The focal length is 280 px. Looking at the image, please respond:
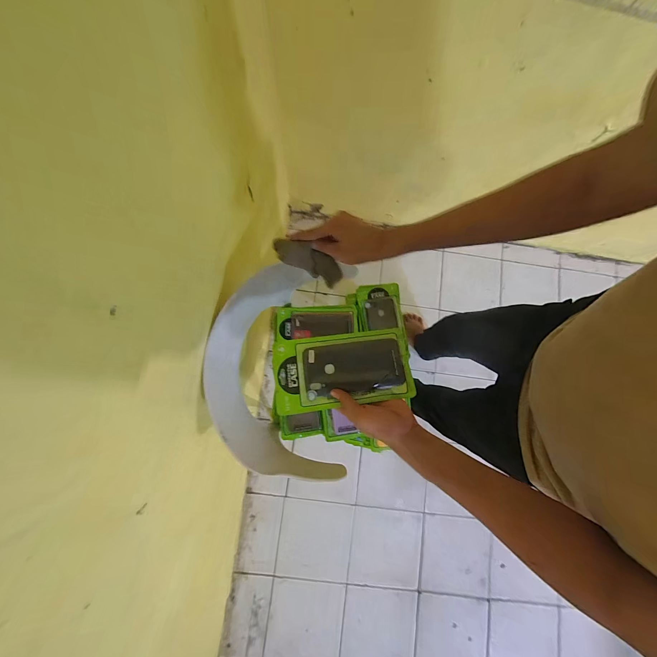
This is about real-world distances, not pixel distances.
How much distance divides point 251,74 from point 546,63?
2.233ft

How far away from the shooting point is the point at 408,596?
3.683 feet

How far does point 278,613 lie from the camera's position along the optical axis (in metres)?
1.116

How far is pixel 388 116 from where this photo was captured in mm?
790

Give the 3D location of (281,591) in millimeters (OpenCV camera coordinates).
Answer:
(-187, 1054, 1131)

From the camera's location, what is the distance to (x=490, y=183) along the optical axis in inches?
40.31

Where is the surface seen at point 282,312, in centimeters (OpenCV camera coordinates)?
(-12.1, -4.1, 73.8)

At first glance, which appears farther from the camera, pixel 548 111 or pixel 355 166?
pixel 355 166

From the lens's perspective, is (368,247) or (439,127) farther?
(439,127)

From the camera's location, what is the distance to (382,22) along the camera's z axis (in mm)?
610

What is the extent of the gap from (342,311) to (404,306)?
668mm

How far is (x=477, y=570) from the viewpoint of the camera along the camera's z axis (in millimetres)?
1136

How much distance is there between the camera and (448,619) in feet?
3.619

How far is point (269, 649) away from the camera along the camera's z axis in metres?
1.101

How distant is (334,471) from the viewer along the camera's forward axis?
0.602m

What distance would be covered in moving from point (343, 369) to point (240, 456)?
0.935 feet

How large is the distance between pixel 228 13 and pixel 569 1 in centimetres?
65.6

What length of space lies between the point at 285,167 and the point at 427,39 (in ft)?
1.683

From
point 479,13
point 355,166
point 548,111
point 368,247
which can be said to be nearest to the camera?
point 368,247

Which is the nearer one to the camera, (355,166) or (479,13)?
(479,13)

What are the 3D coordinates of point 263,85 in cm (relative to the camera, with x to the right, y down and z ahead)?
(-16.2, -60.3, 70.3)

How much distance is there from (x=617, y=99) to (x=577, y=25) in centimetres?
26.2

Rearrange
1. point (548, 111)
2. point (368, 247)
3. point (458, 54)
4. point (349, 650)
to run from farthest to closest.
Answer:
point (349, 650) → point (548, 111) → point (458, 54) → point (368, 247)
